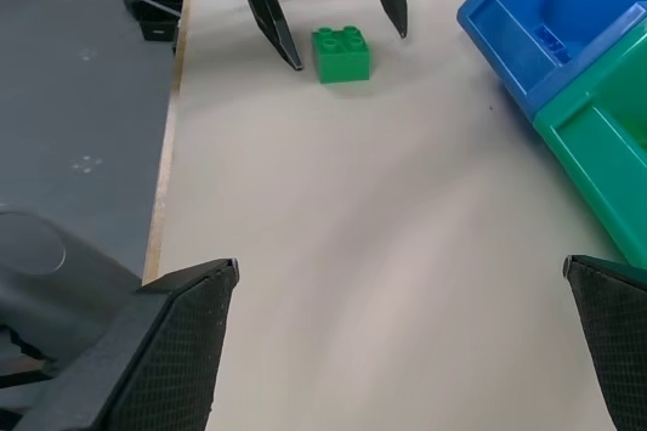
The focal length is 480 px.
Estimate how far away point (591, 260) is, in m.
0.096
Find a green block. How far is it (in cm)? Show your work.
Position in the image: (341, 52)
Edges: (315, 56), (369, 52)
Size in pixels = sqrt((369 - 315)^2 + (56 - 52)^2) = 54 px
Actual size ≈ 3.3 cm
Depth = focal length * actual size / size in pixels = 480 * 3.3 / 54 = 29.3 cm
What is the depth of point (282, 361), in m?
0.177
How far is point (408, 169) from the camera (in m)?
0.250
